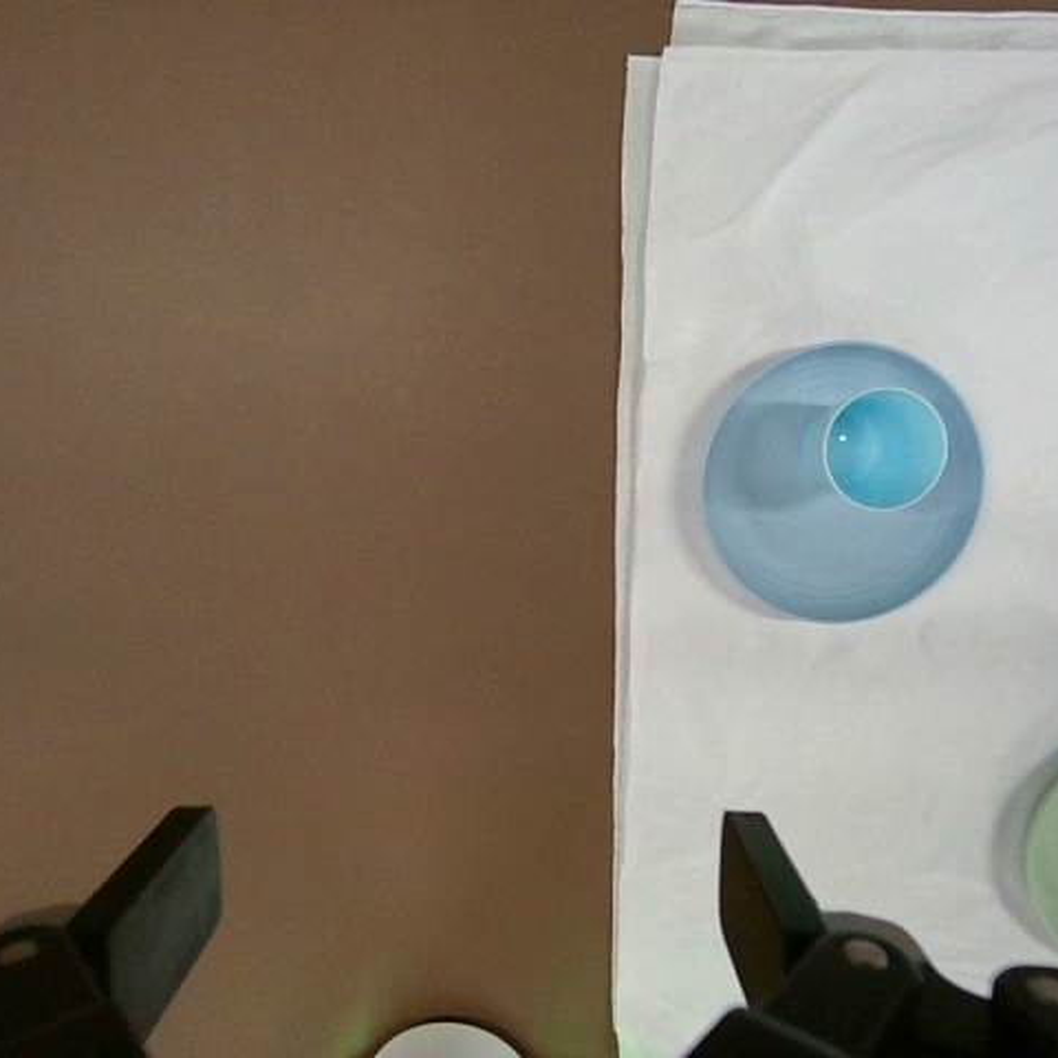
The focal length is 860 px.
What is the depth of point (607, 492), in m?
0.625
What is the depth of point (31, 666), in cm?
66.3
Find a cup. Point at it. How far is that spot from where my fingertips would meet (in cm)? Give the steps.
Where the fingertips would meet: pixel (469, 861), depth ≈ 16.4 cm
Cup: pixel (887, 446), depth ≈ 58.8 cm
Ahead = object depth - fingertip depth = 58.8 - 16.4 = 42.4 cm
Right of the fingertips ≈ 26.2 cm
Down from the fingertips ≈ -12.6 cm
Distance = √(ahead² + right² + down²) = √(42.4² + 26.2² + (-12.6)²) = 51.4 cm
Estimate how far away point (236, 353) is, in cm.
61.8
